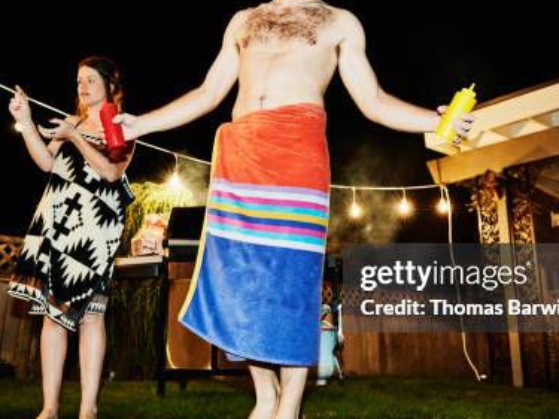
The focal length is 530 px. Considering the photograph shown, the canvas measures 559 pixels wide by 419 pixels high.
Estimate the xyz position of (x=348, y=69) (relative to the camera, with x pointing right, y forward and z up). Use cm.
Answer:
(28, 215, 58)

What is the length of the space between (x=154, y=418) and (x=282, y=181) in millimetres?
1705

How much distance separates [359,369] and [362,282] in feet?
6.75

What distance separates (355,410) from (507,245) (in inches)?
211

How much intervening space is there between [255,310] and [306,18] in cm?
119

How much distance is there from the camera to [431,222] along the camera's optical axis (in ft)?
43.1

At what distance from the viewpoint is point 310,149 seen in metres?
1.97

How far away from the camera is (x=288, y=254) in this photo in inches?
75.4

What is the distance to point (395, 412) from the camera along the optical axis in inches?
123

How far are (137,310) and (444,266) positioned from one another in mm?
6803

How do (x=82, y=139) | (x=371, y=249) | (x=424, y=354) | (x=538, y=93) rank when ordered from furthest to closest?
(x=371, y=249)
(x=424, y=354)
(x=538, y=93)
(x=82, y=139)

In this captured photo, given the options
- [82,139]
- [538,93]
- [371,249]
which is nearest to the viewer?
[82,139]

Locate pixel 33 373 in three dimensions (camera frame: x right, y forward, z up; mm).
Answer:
(-3394, 7260, -2254)

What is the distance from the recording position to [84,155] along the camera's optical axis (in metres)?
2.38

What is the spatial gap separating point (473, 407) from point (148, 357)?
12.2 feet

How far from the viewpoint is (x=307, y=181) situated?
1.95m

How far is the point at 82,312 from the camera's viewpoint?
8.16 ft

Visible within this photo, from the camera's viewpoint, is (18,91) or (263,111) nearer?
(263,111)

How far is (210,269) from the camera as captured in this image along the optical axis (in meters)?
2.01

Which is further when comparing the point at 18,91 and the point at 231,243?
the point at 18,91

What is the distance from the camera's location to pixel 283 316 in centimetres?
187

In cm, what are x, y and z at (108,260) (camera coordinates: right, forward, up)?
(-85, 260, -25)

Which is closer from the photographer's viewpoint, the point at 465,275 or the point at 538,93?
the point at 538,93
